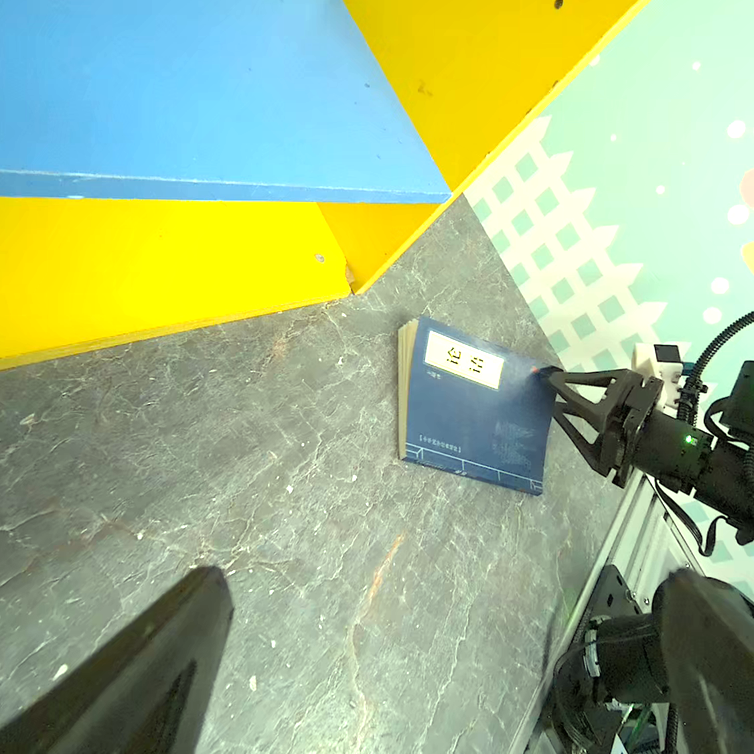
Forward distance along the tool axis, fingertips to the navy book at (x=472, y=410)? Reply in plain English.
Around 11.8 in forward.
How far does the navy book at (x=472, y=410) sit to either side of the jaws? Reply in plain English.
I'd say 1.3 in right.
